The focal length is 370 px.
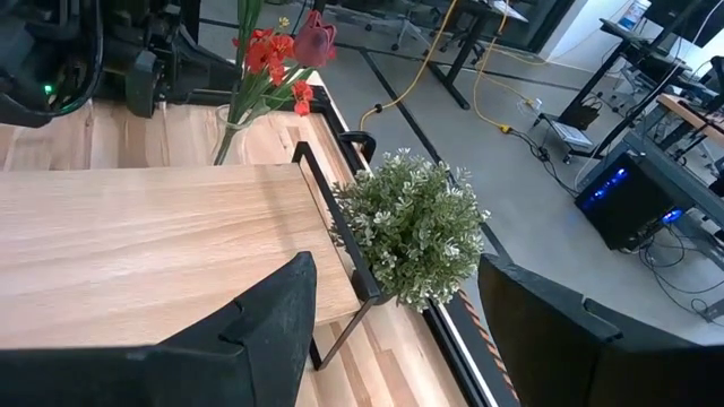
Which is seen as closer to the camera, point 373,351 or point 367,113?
point 373,351

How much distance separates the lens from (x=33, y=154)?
0.488 m

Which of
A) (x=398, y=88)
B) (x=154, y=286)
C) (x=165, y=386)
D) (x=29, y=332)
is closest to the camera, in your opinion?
(x=165, y=386)

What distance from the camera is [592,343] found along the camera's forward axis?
6.0 centimetres

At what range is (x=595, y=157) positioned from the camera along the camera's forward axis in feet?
10.219

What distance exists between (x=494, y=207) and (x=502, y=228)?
7.14 inches

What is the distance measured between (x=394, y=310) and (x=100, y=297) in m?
0.356

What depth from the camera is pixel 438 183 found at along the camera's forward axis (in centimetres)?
39.9

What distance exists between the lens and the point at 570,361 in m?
0.066

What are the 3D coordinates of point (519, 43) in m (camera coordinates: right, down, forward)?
(2.025, -2.166, 4.907)

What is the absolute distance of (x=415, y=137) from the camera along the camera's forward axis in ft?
8.455

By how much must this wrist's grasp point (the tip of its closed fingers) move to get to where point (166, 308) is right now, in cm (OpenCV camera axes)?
(-16.4, 6.0, 16.7)

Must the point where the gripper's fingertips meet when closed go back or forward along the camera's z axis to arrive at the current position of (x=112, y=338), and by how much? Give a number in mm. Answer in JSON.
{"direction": "forward", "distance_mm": 141}

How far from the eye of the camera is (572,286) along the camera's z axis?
206.7 cm

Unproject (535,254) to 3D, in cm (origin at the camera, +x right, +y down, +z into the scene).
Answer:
(97.4, 29.8, 214.2)

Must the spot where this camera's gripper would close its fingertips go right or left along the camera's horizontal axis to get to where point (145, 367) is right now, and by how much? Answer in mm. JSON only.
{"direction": "left", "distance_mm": 32}

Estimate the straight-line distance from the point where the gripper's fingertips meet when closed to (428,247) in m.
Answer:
0.291

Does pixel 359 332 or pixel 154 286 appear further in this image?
pixel 359 332

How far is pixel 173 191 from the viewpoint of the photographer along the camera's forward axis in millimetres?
351

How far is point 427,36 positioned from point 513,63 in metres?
1.425

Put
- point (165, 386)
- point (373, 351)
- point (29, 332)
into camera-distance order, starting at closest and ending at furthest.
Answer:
point (165, 386)
point (29, 332)
point (373, 351)

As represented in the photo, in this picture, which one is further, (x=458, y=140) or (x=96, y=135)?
(x=458, y=140)

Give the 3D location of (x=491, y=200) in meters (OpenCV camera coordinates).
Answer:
(0.788, -0.022, 2.367)

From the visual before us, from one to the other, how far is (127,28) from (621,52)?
3569mm

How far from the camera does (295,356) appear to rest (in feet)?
0.276

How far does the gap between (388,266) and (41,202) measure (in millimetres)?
313

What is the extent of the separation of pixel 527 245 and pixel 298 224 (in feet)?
6.816
